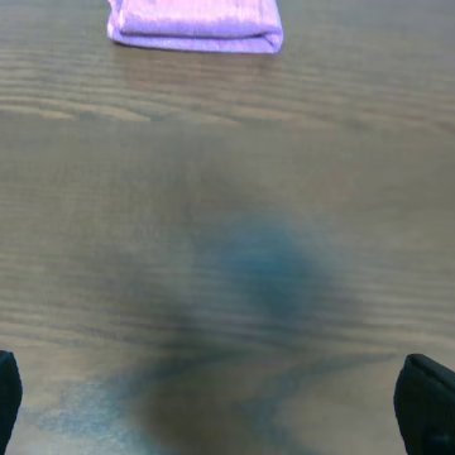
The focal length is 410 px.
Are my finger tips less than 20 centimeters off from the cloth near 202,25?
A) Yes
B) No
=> B
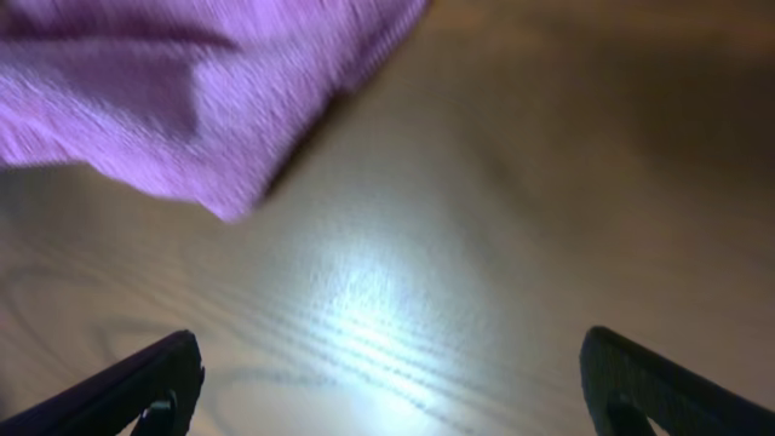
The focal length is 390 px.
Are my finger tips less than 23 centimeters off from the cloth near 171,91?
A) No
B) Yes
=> B
